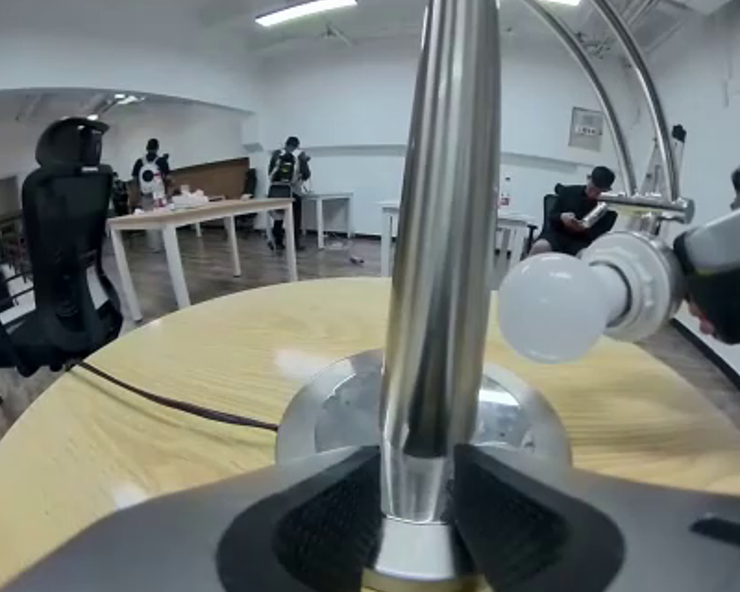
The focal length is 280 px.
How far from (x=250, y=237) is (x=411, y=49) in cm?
375.6

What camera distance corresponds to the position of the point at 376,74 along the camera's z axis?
11.322 feet

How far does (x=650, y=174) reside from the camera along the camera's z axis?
6.274 ft

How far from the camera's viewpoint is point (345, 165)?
164.38 inches

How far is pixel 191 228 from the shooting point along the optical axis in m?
5.242

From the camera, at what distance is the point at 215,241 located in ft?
14.302

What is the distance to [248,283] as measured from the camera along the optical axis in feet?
8.319

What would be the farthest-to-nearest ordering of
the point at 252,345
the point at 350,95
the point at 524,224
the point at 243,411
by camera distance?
the point at 350,95, the point at 524,224, the point at 252,345, the point at 243,411

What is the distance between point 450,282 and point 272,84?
546.2 centimetres

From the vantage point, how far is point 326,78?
369.6cm

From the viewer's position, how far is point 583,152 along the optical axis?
281.4 centimetres

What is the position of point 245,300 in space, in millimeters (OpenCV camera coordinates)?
(-165, 5, 361)

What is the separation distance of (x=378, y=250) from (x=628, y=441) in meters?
3.715

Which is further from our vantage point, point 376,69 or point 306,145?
point 306,145

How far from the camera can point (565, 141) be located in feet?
9.392

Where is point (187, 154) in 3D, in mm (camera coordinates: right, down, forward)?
(-3759, -2846, 5005)

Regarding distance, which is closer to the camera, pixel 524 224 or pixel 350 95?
pixel 524 224

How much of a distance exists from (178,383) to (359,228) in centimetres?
441.5

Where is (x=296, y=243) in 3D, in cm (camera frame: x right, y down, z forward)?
(-109.1, -78.1, 413.4)

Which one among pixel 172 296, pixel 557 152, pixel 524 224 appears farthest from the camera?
pixel 557 152

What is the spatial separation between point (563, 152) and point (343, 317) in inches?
162.38

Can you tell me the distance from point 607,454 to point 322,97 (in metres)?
4.947

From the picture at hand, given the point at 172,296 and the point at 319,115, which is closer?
the point at 172,296
